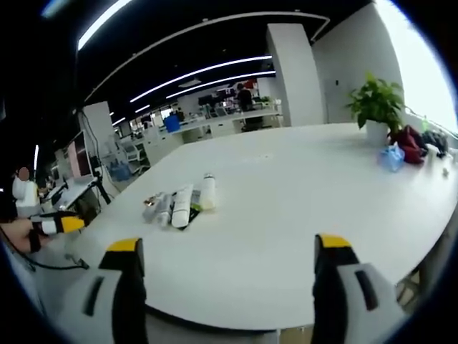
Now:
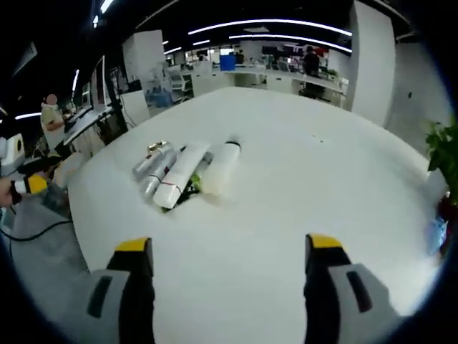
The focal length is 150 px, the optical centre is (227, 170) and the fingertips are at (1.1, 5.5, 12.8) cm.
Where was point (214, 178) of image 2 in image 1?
[207, 197]
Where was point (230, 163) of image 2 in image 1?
[213, 188]
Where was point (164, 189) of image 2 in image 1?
[178, 214]
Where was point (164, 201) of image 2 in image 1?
[182, 221]
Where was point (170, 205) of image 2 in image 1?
[186, 223]
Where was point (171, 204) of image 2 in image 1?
[186, 222]
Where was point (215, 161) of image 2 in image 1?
[202, 190]
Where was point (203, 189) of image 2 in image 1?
[203, 207]
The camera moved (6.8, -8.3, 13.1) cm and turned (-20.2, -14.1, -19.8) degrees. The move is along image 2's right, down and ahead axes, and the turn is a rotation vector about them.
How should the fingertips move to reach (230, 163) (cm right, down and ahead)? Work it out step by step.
Same point in image 1: (213, 188)
Lens distortion: small
With the camera's turn undone = (213, 188) rotated by (20.2, 14.1, 19.8) degrees = (254, 136)
Parallax in y = 136 - 163 = -27 px
Pixels from centre = 136 - 170 = -34 px
Depth = (focal length * move down - pixels from centre * move ahead) / parallax = (150 * (-8.3) - (-34) * 13.1) / (-27) = (-1245 - (-445.4)) / (-27) = -799.6 / (-27) = 29.6 cm
Right of the camera = (x - centre x) * depth / focal length = (230 - 227) * 29.6 / 150 = 0.6 cm
Down from the camera = (y - centre y) * depth / focal length = (163 - 170) * 29.6 / 150 = -1.4 cm
From the fingertips = (right, down, depth) - fingertips = (0.6, -1.4, 29.6) - (1.1, 5.5, 12.8) = (-0.5, -6.9, 16.8) cm
Would closing now pinch that exact spot? no
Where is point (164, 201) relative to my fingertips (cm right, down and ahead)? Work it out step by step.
Same point in image 1: (182, 221)
Lens distortion: small
With the camera's turn undone = (182, 221) rotated by (20.2, 14.1, 19.8) degrees = (216, 156)
Parallax in x = 216 - 164 = 52 px
Pixels from centre = 216 - 227 = -11 px
Depth = (focal length * move right - pixels from centre * move ahead) / parallax = (150 * 6.8 - (-11) * 13.1) / 52 = (1020 - (-144.1)) / 52 = 1164.1 / 52 = 22.4 cm
Right of the camera ≈ -10.2 cm
Down from the camera ≈ 5.0 cm
From the fingertips = (right, down, depth) - fingertips = (-10.2, 5.0, 22.4) - (1.1, 5.5, 12.8) = (-11.3, -0.5, 9.6) cm
Would closing now pinch that exact spot? no
